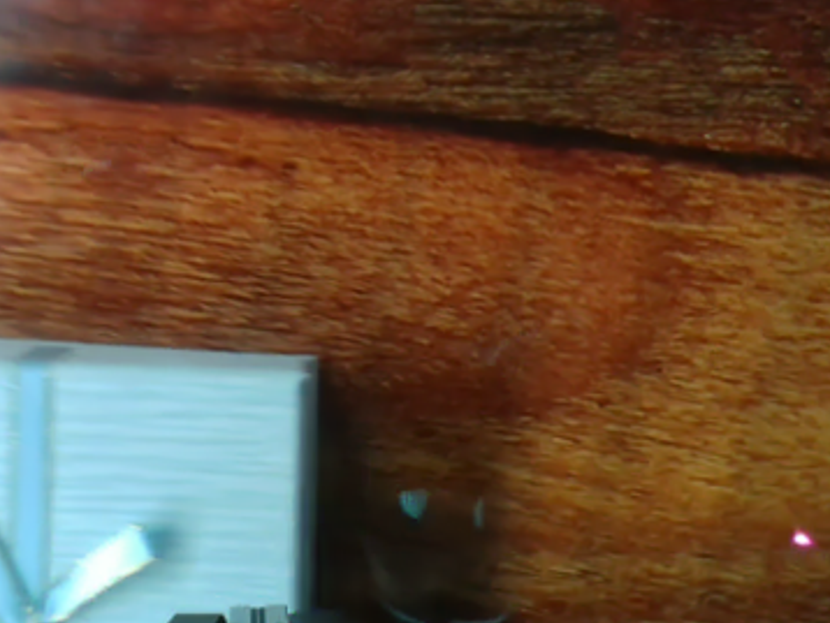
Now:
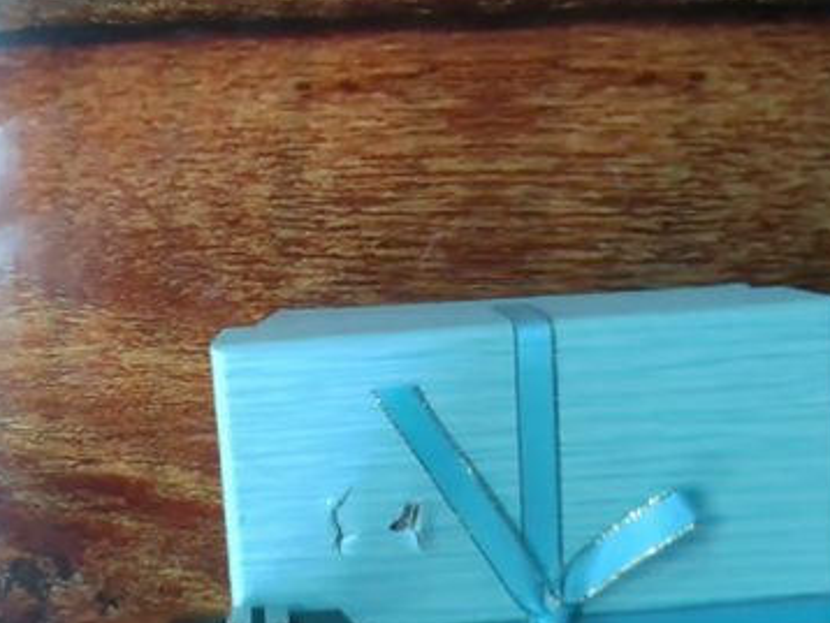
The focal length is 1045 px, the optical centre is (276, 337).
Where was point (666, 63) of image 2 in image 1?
[264, 150]
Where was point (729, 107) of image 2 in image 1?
[315, 196]
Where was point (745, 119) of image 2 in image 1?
[328, 208]
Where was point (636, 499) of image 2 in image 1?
[111, 532]
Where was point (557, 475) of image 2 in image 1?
[42, 506]
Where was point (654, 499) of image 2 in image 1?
[121, 534]
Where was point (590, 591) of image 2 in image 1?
[62, 614]
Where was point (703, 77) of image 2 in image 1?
[295, 167]
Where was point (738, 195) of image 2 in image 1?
[320, 276]
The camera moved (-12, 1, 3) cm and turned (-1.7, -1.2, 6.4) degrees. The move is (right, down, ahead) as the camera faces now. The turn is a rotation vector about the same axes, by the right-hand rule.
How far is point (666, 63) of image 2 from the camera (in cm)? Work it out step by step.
Same point in image 1: (264, 150)
Lens distortion: small
Corrected for the turn = (264, 150) rotated by (1.7, 1.2, -6.4) degrees = (263, 119)
Shift in x = 263 - 666 = -403 px
Pixels from centre = 263 - 276 = -13 px
Depth = (focal length * move right - pixels from centre * move ahead) / shift = (1045 * (-12) - (-13) * 3) / (-403) = (-12540 - (-39)) / (-403) = -12501 / (-403) = 31.0 cm
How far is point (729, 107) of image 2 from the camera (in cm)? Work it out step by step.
Same point in image 1: (315, 196)
Lens distortion: small
Corrected for the turn = (315, 196) rotated by (1.7, 1.2, -6.4) degrees = (319, 160)
Shift in x = 319 - 729 = -410 px
Pixels from centre = 319 - 276 = 43 px
Depth = (focal length * move right - pixels from centre * move ahead) / shift = (1045 * (-12) - 43 * 3) / (-410) = (-12540 - 129) / (-410) = -12669 / (-410) = 30.9 cm
